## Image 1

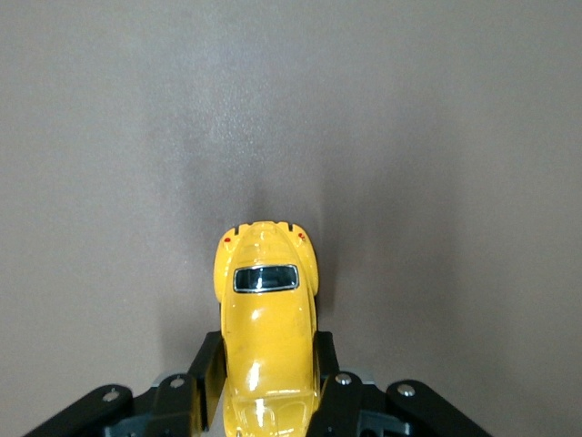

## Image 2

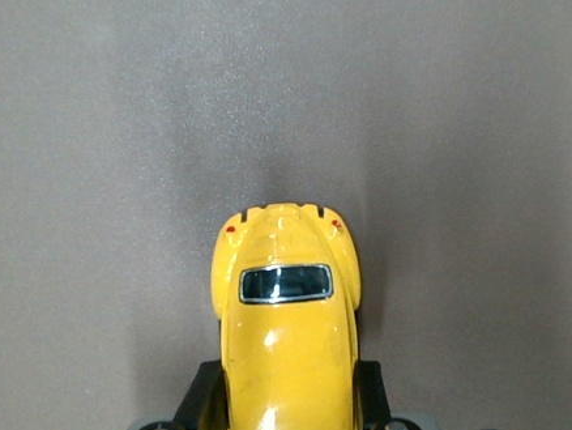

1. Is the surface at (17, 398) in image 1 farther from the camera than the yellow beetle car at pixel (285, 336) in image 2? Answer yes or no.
Yes.
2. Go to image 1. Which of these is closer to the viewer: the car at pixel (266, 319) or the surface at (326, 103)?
The car at pixel (266, 319).
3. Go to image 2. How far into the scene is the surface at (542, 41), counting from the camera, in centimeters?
16.0 centimeters.
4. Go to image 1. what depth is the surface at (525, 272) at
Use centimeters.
17.6 centimeters.
